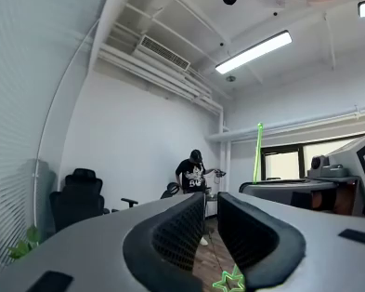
1. Compute the depth of the spot at [201, 63] in camera coordinates. Report lengths in centimetres. Digits only.
263
2. Estimate the camera's range to the spot at [288, 134]. Report lengths in centimetres. Digits only.
245
3. Say how far the spot at [261, 98] is from the spot at [330, 124]. Report lengths in centimetres. Digits only.
161
4. Could you figure out which of the spot at [222, 68] and the spot at [172, 78] is farther away?
spot at [172, 78]
5. Quick check: how far is the spot at [327, 124] from the spot at [288, 134], in centimetres? Digits only.
85
6. Of the spot at [261, 98] and the spot at [330, 124], is the latter farther from the camera? Answer yes or no.
no
7. Where along the depth axis is the spot at [327, 124], counting from the camera, in centimetres? Digits only.
182
